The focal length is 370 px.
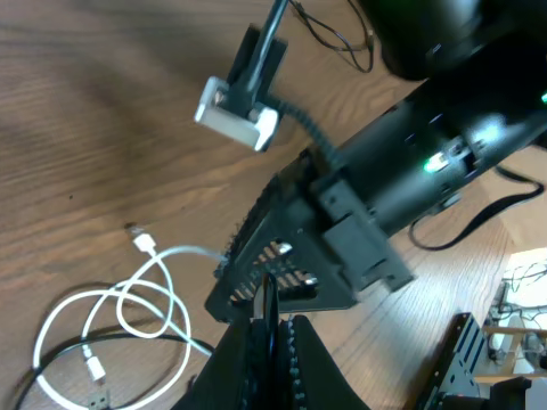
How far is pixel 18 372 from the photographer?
0.885ft

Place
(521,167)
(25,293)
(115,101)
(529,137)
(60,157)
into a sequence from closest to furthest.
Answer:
(529,137)
(25,293)
(60,157)
(115,101)
(521,167)

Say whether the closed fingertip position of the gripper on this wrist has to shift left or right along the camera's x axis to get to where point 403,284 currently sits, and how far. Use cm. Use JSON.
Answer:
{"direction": "right", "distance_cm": 5.9}

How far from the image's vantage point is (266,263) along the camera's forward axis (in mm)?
184

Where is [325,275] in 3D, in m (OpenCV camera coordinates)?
(0.024, 0.032, 0.171)

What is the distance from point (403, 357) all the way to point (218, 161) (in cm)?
37.9

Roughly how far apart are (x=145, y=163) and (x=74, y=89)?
9.7cm

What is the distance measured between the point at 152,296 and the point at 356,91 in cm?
51.0

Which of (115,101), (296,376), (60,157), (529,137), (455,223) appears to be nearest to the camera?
(296,376)

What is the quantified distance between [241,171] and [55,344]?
0.853 feet

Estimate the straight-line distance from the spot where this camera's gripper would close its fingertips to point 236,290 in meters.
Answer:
0.099

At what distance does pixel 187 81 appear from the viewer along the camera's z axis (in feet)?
1.466

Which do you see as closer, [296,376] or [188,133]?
[296,376]

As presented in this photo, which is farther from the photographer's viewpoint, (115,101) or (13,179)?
(115,101)

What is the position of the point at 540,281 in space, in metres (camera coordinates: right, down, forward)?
(1.897, 0.546, 2.606)

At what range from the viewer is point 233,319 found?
201 mm

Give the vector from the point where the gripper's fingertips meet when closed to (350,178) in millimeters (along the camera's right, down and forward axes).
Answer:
(38, -47, 83)

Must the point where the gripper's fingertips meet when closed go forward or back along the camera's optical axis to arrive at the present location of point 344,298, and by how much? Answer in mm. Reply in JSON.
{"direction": "forward", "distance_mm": 78}

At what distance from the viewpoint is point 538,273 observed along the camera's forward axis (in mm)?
2659

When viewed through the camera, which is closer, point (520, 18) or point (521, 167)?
point (520, 18)

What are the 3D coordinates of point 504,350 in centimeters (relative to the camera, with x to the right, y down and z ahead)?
(123.2, 77.6, 196.0)

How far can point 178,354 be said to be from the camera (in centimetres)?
34.2

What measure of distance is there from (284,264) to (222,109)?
0.079 m

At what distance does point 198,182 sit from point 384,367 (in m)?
0.347

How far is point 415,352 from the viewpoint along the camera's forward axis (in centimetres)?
54.4

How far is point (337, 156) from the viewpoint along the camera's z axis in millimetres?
177

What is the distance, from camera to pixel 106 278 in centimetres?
32.5
